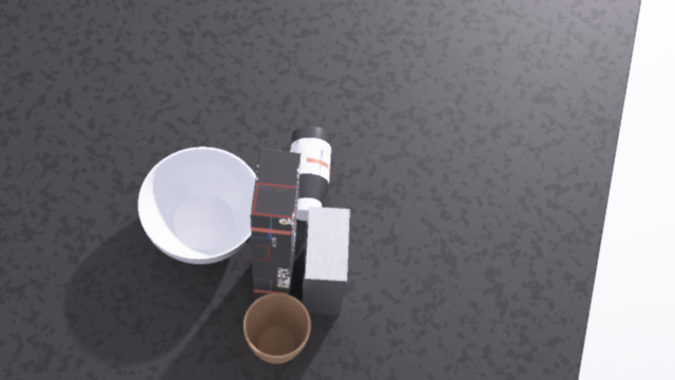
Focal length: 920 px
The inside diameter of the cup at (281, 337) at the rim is 6 cm.
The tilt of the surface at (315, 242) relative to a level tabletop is 0 deg.
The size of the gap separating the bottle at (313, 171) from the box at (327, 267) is 3 cm.
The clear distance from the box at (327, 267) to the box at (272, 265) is 1 cm.
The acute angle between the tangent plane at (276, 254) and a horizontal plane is 90 deg.
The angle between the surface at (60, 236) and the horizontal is 0 deg.
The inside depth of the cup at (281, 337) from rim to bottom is 6 cm.
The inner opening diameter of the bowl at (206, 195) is 12 cm.
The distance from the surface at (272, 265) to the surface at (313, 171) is 17 cm.
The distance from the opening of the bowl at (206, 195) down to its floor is 5 cm.
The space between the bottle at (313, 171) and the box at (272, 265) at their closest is 4 cm.
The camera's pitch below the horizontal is 64 deg.
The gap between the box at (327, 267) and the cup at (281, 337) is 1 cm.
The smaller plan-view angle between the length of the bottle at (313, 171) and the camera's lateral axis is 87 deg.
